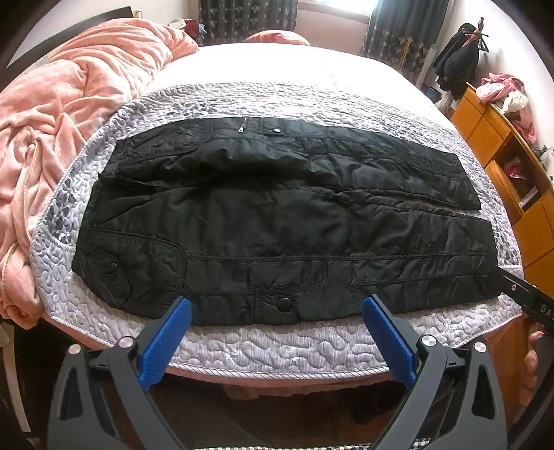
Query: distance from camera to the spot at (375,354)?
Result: About 255 millimetres from the camera.
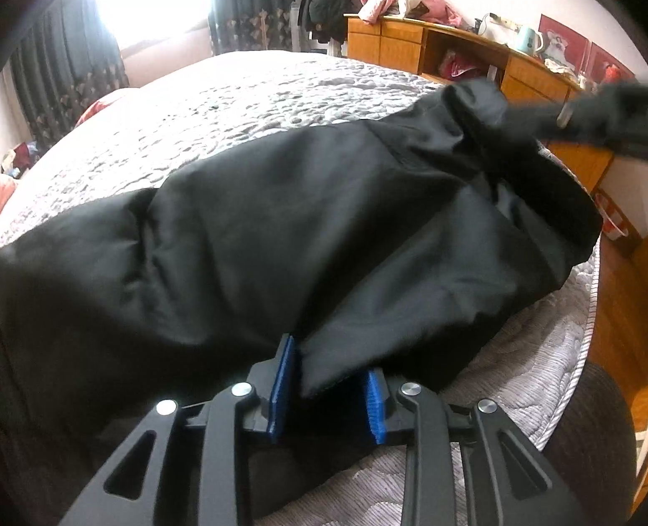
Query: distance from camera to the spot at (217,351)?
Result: About 98 millimetres from the camera.
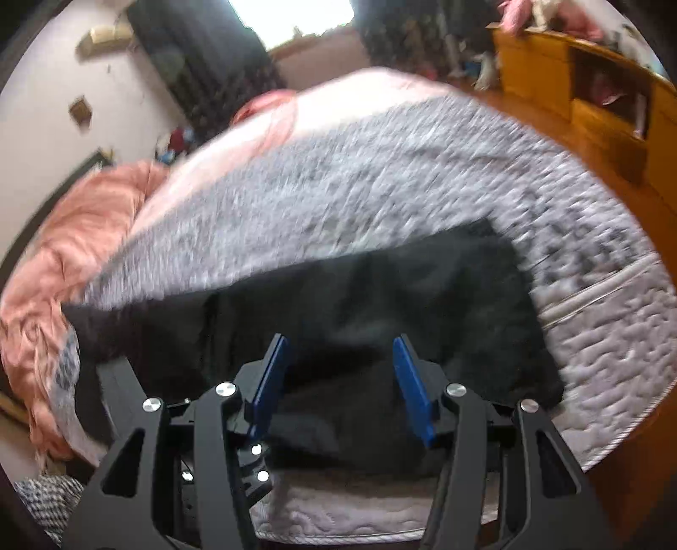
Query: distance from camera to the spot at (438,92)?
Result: About 527 millimetres from the camera.
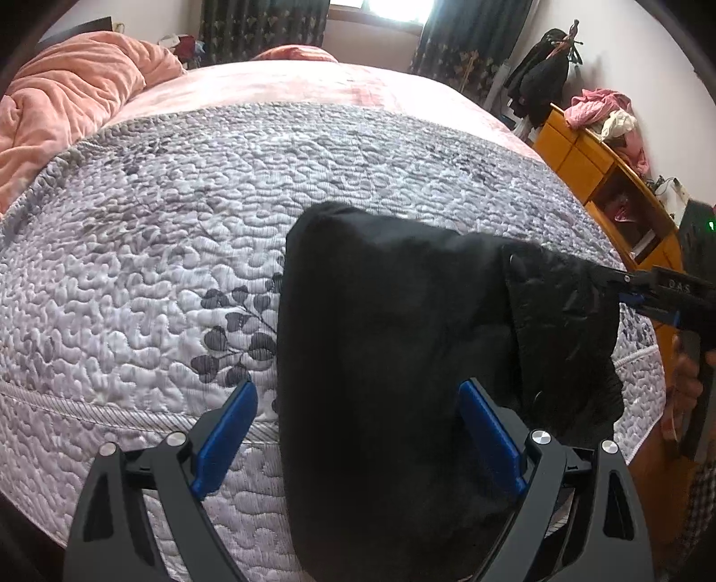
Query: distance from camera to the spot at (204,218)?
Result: About 258 millimetres from the camera.
